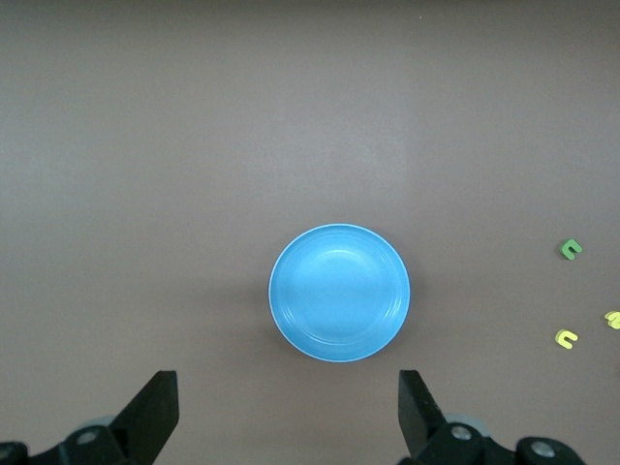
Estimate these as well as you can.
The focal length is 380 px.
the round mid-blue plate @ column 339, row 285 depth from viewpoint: 54.0 cm
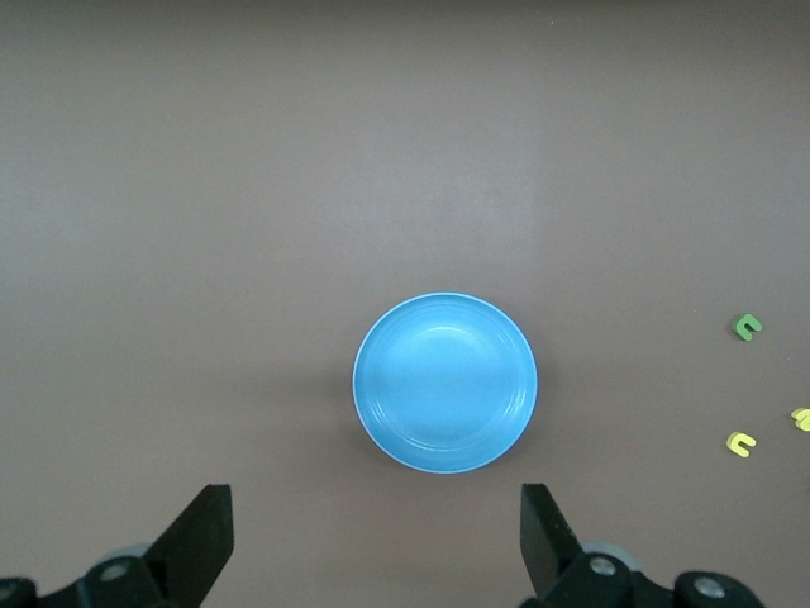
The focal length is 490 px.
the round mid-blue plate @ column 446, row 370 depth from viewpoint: 54.0 cm
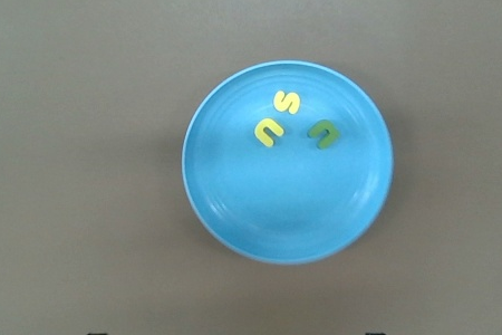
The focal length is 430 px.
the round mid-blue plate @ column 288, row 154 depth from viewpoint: 41.8 cm
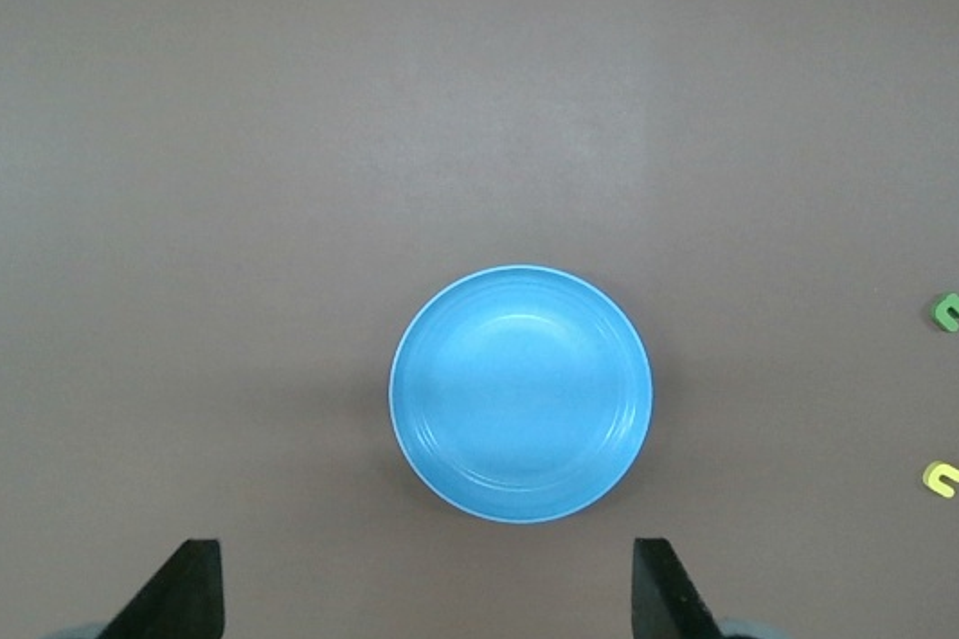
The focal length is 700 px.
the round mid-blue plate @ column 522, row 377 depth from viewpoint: 53.9 cm
